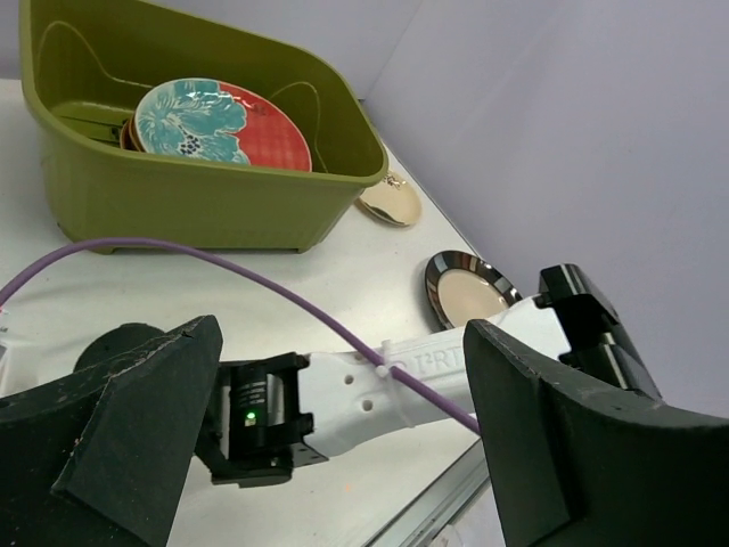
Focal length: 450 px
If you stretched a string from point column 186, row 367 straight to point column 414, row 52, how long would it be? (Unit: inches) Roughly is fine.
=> 37 inches
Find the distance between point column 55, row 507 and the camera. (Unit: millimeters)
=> 72 millimeters
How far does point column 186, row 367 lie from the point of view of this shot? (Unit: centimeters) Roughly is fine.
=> 12 centimeters
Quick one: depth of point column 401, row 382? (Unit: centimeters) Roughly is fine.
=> 28 centimeters
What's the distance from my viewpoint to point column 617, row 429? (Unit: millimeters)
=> 61 millimeters
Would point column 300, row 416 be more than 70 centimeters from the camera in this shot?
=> Nope
